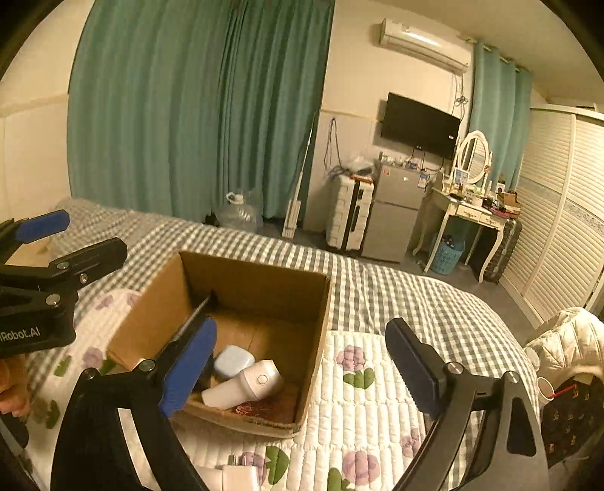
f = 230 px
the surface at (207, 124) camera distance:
1.7 meters
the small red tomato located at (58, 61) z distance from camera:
small red tomato not visible
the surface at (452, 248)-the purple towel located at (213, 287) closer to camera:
not in frame
